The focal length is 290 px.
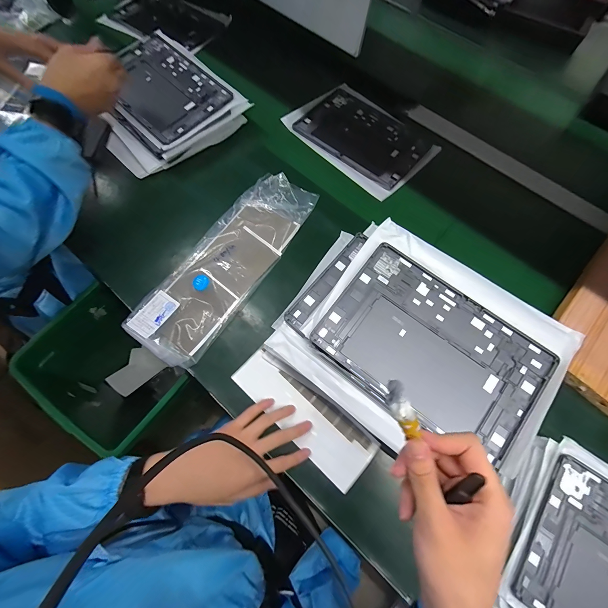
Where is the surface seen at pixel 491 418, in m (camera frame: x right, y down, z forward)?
(0.217, 0.133, 0.337)

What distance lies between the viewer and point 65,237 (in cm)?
47.4

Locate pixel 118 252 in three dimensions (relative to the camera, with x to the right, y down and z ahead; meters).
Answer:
(-0.361, -0.099, 0.563)

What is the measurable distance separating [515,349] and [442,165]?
1.380 feet

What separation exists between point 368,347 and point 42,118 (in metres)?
0.55

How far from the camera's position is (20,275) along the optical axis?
0.53m

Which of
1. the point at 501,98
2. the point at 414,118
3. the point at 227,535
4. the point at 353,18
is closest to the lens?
the point at 227,535

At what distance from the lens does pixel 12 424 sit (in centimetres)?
62.0

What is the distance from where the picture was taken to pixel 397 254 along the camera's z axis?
39.0 cm

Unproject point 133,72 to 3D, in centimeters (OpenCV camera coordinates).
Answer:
(-34.8, -47.0, 59.0)

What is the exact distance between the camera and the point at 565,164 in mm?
763

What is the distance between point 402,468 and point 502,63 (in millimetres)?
1193

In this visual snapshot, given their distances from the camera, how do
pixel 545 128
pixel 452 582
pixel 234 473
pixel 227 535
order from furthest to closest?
pixel 545 128, pixel 227 535, pixel 234 473, pixel 452 582

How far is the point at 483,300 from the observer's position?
38.0 centimetres

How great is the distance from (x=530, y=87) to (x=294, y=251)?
0.95 metres

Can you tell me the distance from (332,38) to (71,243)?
2.066ft

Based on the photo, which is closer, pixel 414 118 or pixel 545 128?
pixel 414 118

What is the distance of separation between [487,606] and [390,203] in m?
0.54

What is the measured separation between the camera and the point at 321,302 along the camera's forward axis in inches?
15.39

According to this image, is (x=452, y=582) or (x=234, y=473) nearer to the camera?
(x=452, y=582)

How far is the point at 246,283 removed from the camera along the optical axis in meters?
0.48

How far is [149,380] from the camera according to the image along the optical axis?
2.875 feet

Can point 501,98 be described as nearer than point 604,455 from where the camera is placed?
No
